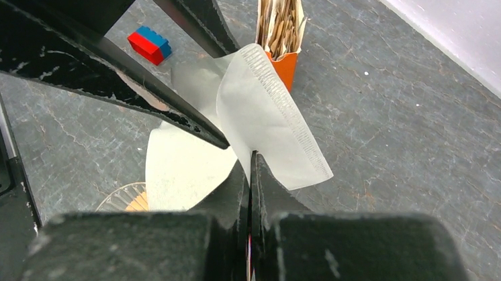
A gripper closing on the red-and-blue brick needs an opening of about 4.6 cm.
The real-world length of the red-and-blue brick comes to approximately 7.1 cm.
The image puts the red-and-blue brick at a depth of 50.3 cm.
